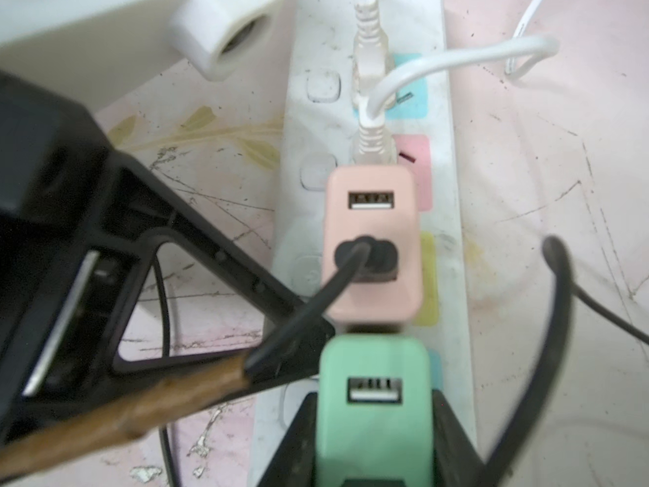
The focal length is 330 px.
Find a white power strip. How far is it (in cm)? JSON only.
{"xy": [320, 124], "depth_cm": 15.6}
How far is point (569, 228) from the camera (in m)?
0.163
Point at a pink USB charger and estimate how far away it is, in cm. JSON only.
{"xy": [369, 192], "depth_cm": 8.9}
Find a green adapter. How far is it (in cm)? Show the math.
Location: (376, 413)
Opposite edges: (316, 427), (432, 427)
Apparent size = 432 - 316 = 116 px
Physical size ≈ 2.7 cm
Depth = focal length × physical size / apparent size = 330 × 2.7 / 116 = 7.7 cm
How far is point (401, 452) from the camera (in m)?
0.075
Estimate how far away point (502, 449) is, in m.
0.069
